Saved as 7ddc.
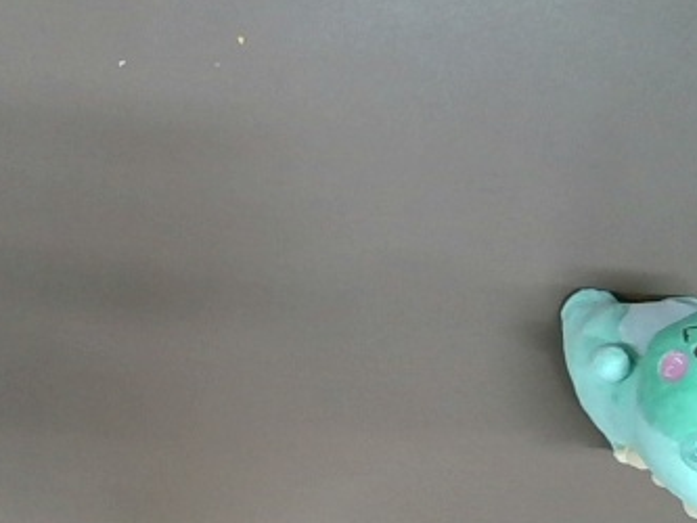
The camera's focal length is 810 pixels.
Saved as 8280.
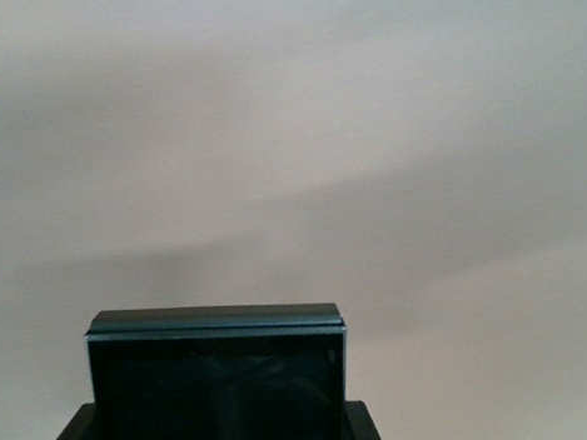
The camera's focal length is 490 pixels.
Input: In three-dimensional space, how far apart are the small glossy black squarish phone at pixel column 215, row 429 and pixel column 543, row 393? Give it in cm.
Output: 25.0 centimetres.
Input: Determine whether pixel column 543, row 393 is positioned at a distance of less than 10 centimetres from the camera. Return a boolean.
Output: False
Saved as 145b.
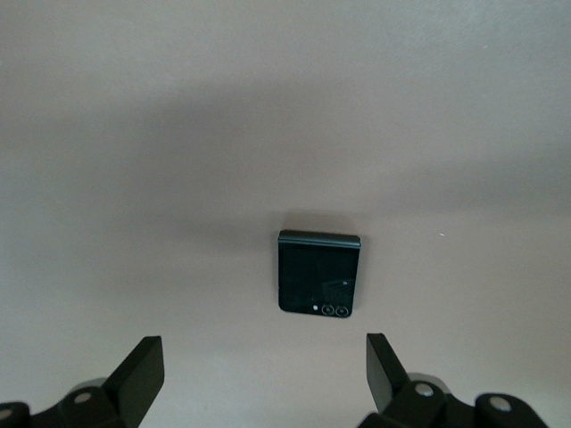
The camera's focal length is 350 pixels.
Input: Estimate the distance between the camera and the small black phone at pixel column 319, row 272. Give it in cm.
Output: 30.6 centimetres.
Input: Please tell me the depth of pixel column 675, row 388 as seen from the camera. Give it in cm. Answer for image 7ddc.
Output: 46.4 centimetres.
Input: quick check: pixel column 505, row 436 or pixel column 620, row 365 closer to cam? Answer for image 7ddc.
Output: Pixel column 620, row 365.
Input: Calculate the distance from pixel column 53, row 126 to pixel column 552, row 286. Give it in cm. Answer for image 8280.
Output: 26.3 centimetres.
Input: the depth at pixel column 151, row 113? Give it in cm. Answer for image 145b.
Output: 28.3 centimetres.
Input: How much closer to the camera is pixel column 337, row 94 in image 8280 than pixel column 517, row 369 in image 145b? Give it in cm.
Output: 13.1 centimetres.
